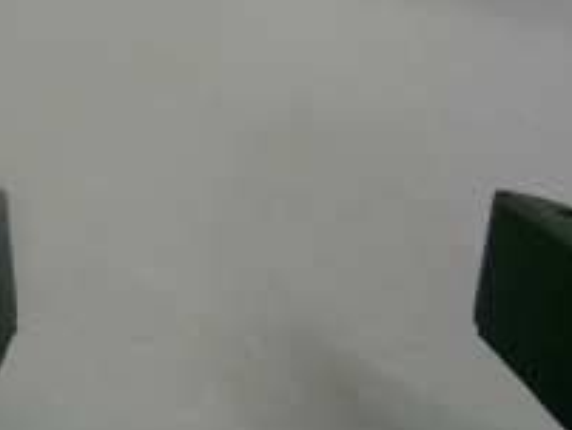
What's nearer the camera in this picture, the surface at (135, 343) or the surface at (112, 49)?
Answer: the surface at (135, 343)
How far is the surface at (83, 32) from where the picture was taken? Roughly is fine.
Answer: 0.20 m
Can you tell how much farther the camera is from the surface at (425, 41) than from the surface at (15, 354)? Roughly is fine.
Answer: 0.06 m
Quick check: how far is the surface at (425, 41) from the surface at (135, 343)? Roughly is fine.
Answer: 0.13 m
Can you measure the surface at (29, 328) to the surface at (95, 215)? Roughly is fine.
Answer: 0.03 m
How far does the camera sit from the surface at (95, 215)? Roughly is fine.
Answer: 0.16 m
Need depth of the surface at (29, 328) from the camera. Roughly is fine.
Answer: 0.14 m
